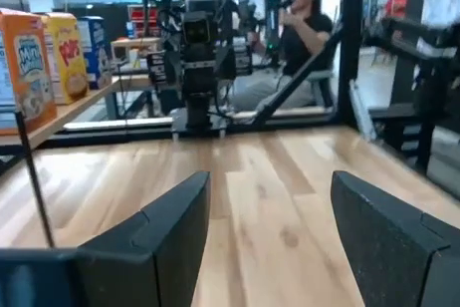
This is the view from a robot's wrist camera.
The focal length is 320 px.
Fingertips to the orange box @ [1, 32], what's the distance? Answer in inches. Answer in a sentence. From the end effector fingertips to the orange box @ [1, 32] it is 13.1 inches.
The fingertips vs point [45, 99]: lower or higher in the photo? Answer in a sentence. The fingertips are lower in the photo.
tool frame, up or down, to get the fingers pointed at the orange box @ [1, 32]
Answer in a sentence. For pointing at the orange box @ [1, 32], the required vertical shift in the gripper frame is up.
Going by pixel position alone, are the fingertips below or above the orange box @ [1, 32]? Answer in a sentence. In the photo, the fingertips are below the orange box @ [1, 32].
